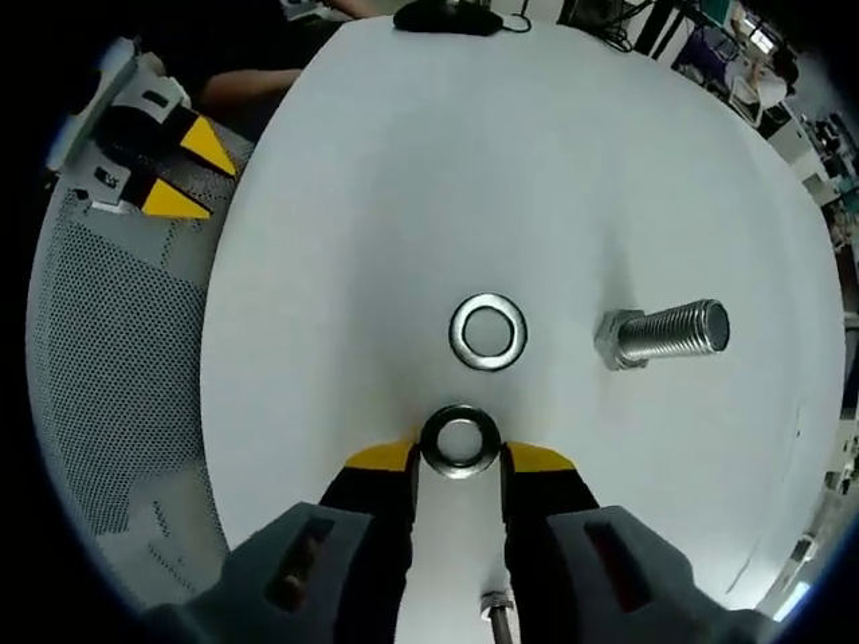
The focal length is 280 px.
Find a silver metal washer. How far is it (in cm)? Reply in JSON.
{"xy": [497, 302], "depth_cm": 12.9}
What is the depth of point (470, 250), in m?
0.14
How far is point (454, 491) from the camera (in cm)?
11.8
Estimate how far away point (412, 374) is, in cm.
12.7
